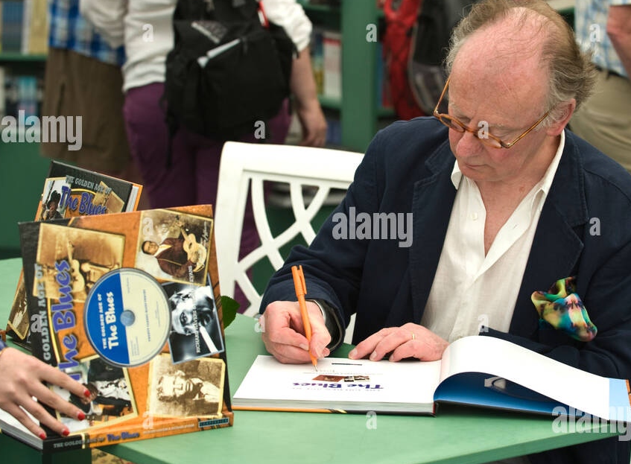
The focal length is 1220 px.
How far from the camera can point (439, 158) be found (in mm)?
2117

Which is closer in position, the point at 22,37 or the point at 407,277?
the point at 407,277

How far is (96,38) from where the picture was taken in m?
4.12

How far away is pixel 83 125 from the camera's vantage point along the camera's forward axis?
420 centimetres

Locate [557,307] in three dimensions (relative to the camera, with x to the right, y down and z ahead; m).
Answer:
(0.38, 0.12, 1.87)

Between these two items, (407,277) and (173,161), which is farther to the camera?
(173,161)

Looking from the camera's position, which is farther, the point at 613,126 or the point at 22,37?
the point at 22,37

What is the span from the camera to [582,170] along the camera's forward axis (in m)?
2.00

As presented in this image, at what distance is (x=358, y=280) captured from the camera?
2.19 m

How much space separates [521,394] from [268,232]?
3.19 feet

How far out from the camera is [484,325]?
2.00m

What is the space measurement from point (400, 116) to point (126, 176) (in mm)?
1046

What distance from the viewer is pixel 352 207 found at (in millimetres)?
2183

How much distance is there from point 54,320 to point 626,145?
193 cm

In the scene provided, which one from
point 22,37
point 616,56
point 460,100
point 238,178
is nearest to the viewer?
point 460,100

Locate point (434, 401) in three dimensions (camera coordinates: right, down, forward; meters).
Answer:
(0.17, 0.24, 1.72)

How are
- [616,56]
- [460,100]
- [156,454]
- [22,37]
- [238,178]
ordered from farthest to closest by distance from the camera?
[22,37] → [616,56] → [238,178] → [460,100] → [156,454]

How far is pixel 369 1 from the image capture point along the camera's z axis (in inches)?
180

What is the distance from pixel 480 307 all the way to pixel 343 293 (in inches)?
10.4

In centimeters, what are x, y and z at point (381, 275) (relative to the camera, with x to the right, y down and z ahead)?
(11, 8, 213)

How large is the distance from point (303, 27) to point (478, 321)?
1.71 meters

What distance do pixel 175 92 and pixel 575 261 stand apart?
1625 mm

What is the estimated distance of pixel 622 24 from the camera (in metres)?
2.97
